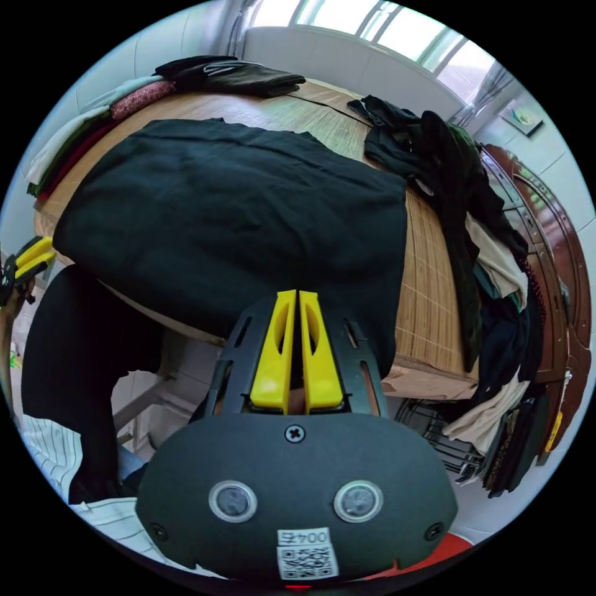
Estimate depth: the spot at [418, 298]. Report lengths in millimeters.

233 mm

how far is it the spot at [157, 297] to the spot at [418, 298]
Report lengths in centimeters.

33.8 cm

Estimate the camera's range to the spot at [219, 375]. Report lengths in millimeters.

67 mm

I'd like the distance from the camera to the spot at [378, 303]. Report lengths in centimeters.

16.7 cm

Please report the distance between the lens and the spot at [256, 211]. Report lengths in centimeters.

16.8 cm

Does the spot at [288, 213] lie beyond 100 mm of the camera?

Yep

